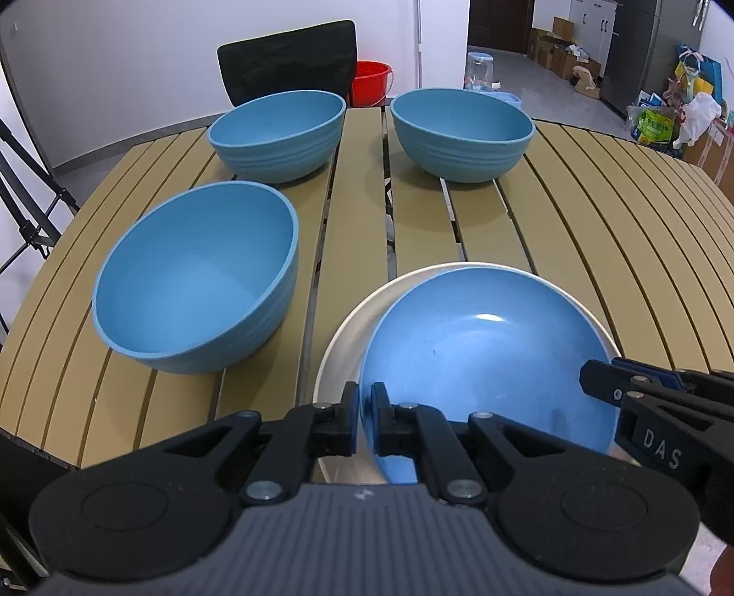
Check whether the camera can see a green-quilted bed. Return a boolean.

False

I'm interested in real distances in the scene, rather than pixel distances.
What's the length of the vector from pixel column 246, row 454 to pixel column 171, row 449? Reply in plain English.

distance from pixel column 246, row 454 to pixel column 171, row 449 is roughly 20 millimeters

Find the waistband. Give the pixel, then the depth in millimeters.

No waistband in view, so I can't say.

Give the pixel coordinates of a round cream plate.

column 349, row 339

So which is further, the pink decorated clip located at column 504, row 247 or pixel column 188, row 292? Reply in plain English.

I don't see any pink decorated clip in this image.

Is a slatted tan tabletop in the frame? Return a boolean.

True

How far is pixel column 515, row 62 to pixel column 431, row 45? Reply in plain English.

The straight-line distance between pixel column 515, row 62 and pixel column 431, row 45 is 2143 millimeters.

